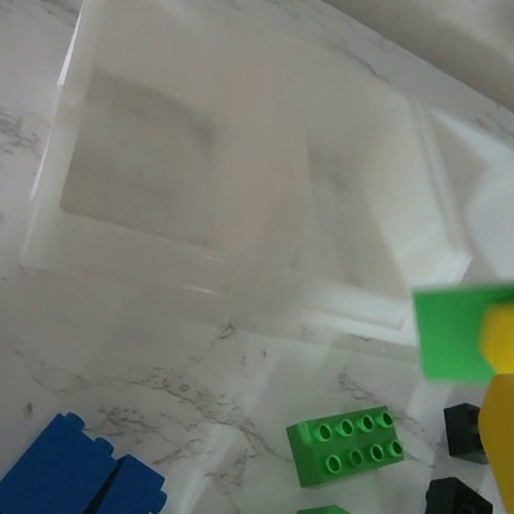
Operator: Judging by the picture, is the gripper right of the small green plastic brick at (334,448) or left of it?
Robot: Left
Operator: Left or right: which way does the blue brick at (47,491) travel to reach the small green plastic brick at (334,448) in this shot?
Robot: Right
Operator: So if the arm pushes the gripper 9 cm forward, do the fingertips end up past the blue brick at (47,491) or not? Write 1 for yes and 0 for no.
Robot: 1
